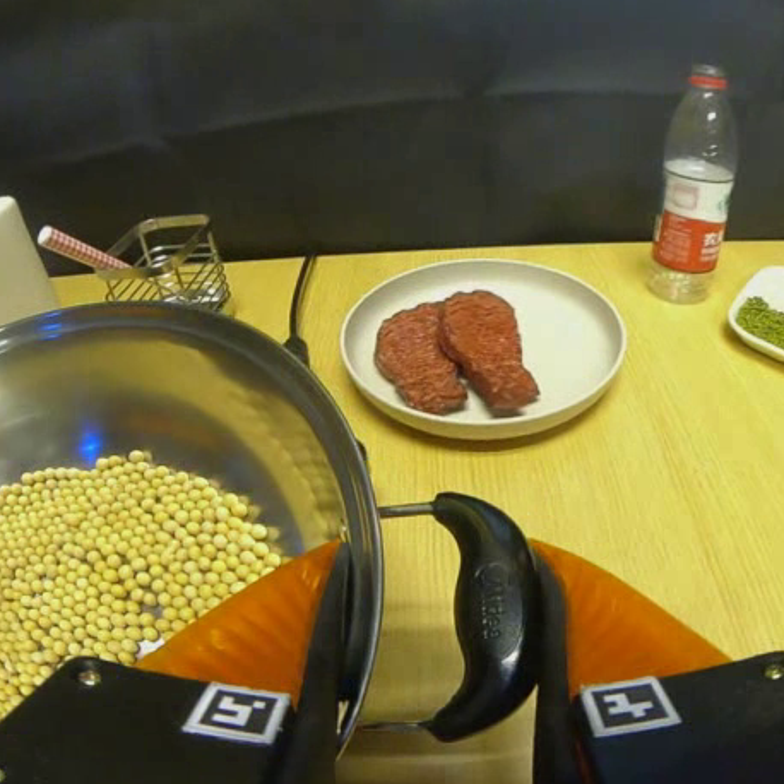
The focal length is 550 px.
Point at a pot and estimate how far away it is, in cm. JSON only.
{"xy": [95, 380], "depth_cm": 23.1}
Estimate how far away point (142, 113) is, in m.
0.476
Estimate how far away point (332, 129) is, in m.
0.491
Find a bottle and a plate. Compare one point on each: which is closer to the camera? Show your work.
Bottle: at (702, 127), depth ≈ 36.8 cm
Plate: at (565, 315), depth ≈ 42.7 cm
Comparison: 36.8 < 42.7
Answer: bottle
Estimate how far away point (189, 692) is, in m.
0.061
